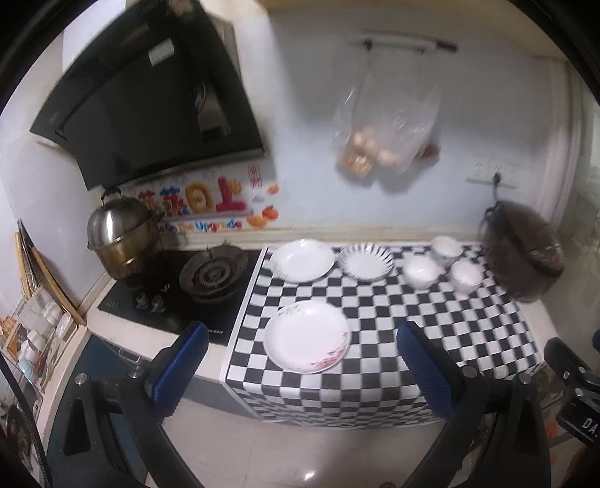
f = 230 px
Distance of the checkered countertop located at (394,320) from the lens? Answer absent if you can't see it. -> 52.3 cm
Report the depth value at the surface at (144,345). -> 52.2 cm
